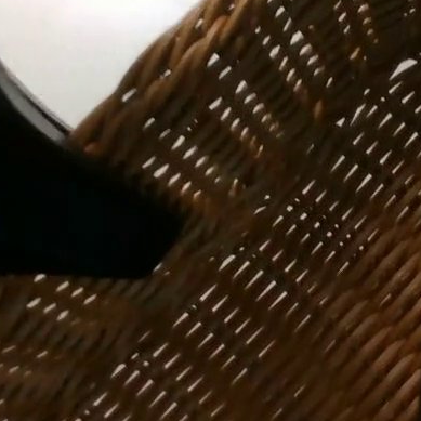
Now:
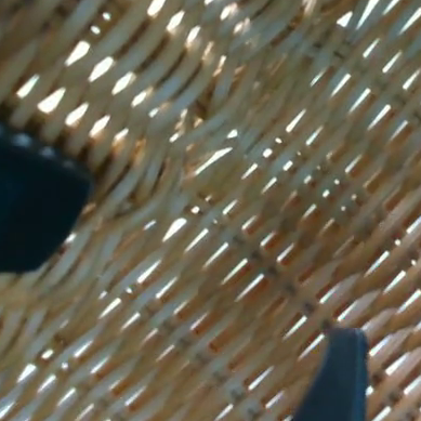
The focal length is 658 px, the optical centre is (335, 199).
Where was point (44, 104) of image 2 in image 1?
[155, 174]
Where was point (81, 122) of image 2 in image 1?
[174, 186]
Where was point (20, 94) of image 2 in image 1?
[142, 168]
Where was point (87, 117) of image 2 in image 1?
[177, 182]
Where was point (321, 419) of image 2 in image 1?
on the gripper
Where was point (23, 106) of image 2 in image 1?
[143, 175]
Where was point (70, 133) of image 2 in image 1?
[167, 192]
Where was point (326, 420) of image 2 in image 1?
on the gripper
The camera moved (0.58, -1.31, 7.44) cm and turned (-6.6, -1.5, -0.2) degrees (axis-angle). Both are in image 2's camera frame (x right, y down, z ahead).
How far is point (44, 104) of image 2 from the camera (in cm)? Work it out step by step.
Same point in image 1: (155, 174)
Lens distortion: small
Corrected for the turn = (155, 174) rotated by (6.6, 1.5, 0.2) degrees = (172, 97)
Disparity in x = 172 − 44 = 128 px
Pixels from centre = 172 − 335 = -163 px
Depth = (focal length × move right − pixels from centre × move ahead) / disparity = (658 × 0.58 − (-163) × 7.44) / 128 = (381.64 − (-1212.72)) / 128 = 1594.36 / 128 = 12.5 cm
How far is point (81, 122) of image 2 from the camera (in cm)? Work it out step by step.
Same point in image 1: (174, 186)
Lens distortion: small
Corrected for the turn = (174, 186) rotated by (6.6, 1.5, 0.2) degrees = (191, 109)
Disparity in x = 191 − 81 = 110 px
Pixels from centre = 191 − 335 = -144 px
Depth = (focal length × move right − pixels from centre × move ahead) / disparity = (658 × 0.58 − (-144) × 7.44) / 110 = (381.64 − (-1071.36)) / 110 = 1453 / 110 = 13.2 cm
